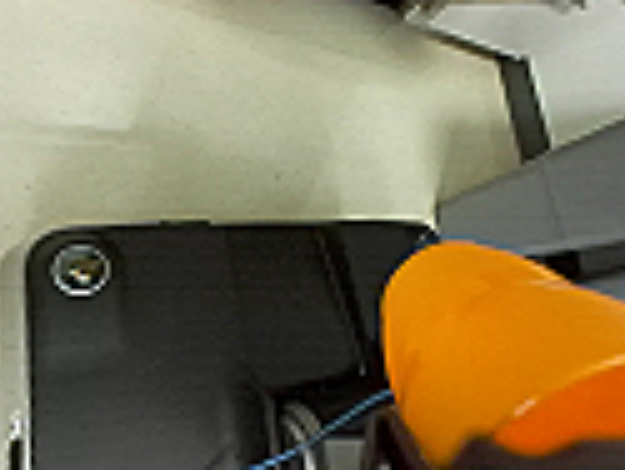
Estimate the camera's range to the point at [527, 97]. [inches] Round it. roughly 54 inches
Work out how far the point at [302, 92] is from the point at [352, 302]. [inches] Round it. roughly 25 inches
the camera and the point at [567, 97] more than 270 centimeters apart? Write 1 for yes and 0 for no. 0
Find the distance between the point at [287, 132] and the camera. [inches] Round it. roughly 42 inches
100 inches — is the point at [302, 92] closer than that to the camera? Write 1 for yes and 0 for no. 1
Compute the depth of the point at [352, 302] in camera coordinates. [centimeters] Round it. roughly 68 centimeters
